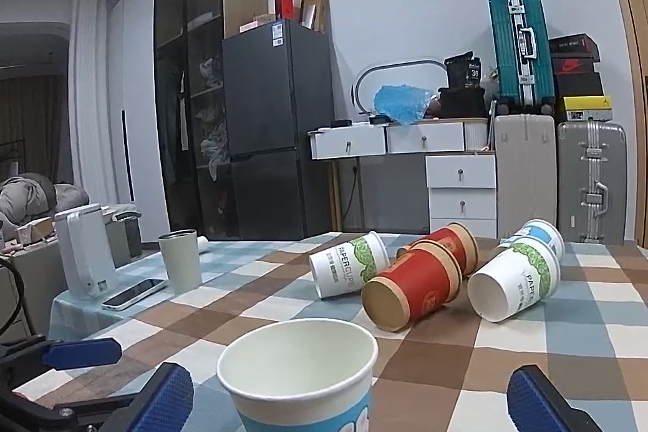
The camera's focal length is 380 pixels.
Query: Which of the blue paper cup @ <295, 379> or the phone would a ball rolled straight from the camera at constant speed take longer to hit, if aimed at each in turn?
Result: the phone
Query: If this photo were flipped left-to-right, would the phone be to the left or right of the red cup @ <420, 283>?
Result: right
Query: If the blue paper cup @ <295, 379> and the red cup @ <420, 283> were slid sideways until both sat on one line of sight from the camera, which would block the view of the other, the blue paper cup @ <295, 379> or the red cup @ <420, 283>?
Result: the blue paper cup
Query: Taking horizontal pixel position as a number rising toward the right, does the blue paper cup @ <295, 379> score lower than the phone?
Result: no
Query: If the blue paper cup @ <295, 379> were moved halfway toward the red cup @ <420, 283>, would it then be left of the red cup @ <420, 283> in the camera's view?
Result: yes
Query: Imagine walking toward the camera from a point far beyond both objects along its line of sight. Which would you reach first, the phone or the red cup @ <420, 283>?
Result: the phone
